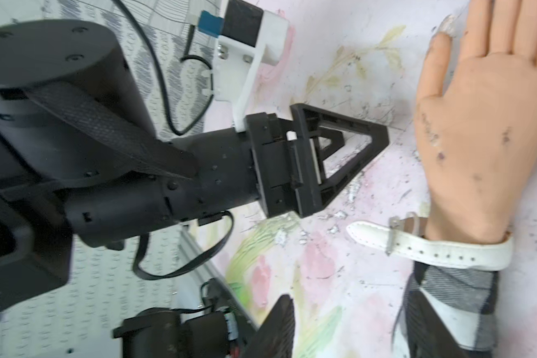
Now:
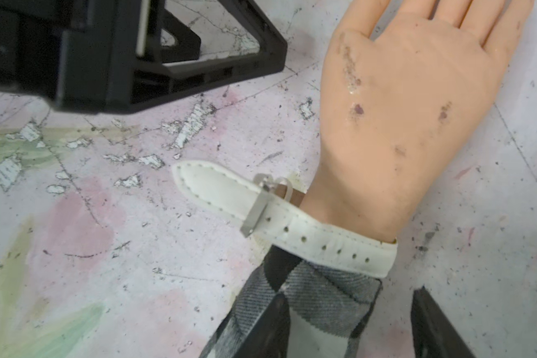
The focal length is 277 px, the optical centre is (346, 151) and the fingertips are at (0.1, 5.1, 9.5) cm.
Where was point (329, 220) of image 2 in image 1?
[439, 236]
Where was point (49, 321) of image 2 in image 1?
[320, 316]
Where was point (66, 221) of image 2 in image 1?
[311, 259]
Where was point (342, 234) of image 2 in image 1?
[447, 245]
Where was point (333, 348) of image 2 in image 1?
[466, 320]
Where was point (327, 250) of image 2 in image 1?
[439, 256]
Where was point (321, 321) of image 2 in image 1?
[450, 301]
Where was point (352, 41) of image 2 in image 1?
[425, 107]
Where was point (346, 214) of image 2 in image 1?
[451, 230]
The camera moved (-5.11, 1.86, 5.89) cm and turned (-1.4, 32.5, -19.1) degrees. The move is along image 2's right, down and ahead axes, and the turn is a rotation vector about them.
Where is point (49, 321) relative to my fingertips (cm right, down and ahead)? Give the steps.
Match in image 1: (320, 316)
Lens distortion: small, but non-square pixels can throw off triangulation
Estimated depth ≈ 17.2 cm
Right of the camera ≈ -18.5 cm
Down from the camera ≈ 9.9 cm
From the fingertips = (right, down, depth) - fingertips = (-18.5, 9.9, 17.2) - (0.1, 5.1, 9.5) = (-18.6, 4.8, 7.7) cm
Between the fingers? no
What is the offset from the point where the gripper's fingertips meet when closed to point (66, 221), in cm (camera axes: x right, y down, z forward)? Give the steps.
Match in image 1: (311, 259)
Lens distortion: small, but non-square pixels can throw off triangulation
Estimated depth ≈ 18.4 cm
Right of the camera ≈ -18.7 cm
Down from the camera ≈ 4.4 cm
From the fingertips = (right, down, depth) - fingertips = (-18.7, 4.4, 18.4) - (0.1, 5.1, 9.5) = (-18.8, -0.7, 8.9) cm
Between the fingers? no
